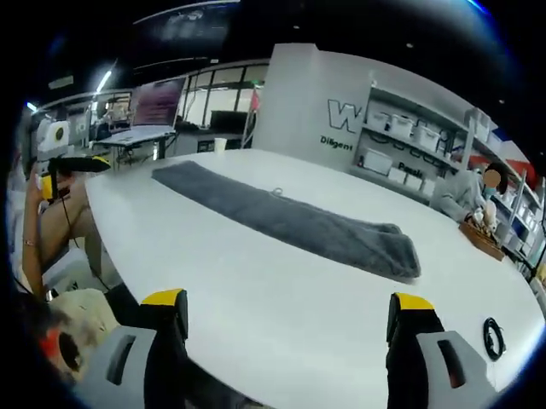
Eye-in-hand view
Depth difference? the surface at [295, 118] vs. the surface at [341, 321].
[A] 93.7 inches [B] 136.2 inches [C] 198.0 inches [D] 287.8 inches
A
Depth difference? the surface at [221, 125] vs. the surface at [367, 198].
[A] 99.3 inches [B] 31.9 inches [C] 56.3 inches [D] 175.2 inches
A
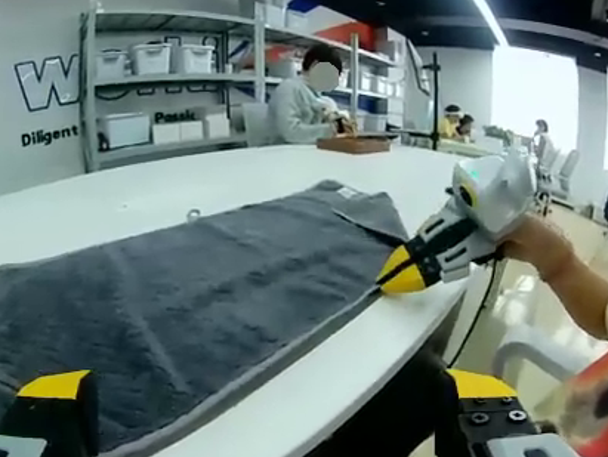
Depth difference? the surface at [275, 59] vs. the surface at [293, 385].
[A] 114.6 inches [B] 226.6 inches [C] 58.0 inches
A
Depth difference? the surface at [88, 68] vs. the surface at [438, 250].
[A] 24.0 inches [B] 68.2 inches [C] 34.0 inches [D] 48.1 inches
D
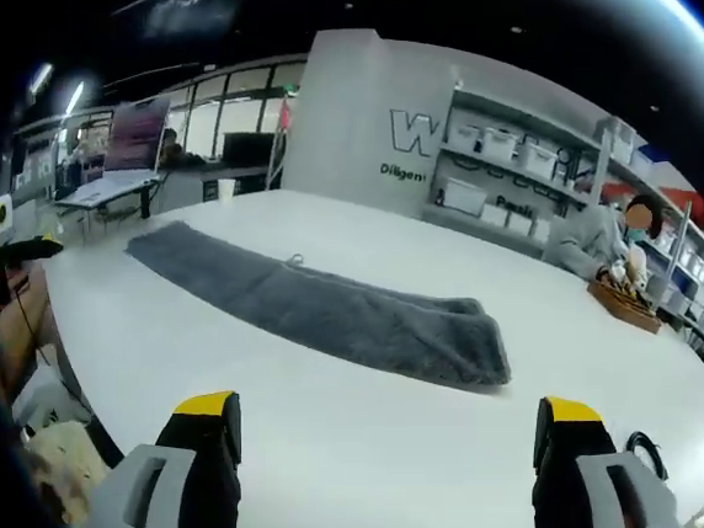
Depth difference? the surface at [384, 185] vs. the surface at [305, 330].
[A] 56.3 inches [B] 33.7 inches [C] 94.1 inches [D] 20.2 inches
C
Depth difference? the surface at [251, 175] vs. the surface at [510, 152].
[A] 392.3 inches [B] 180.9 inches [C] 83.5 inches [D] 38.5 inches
D
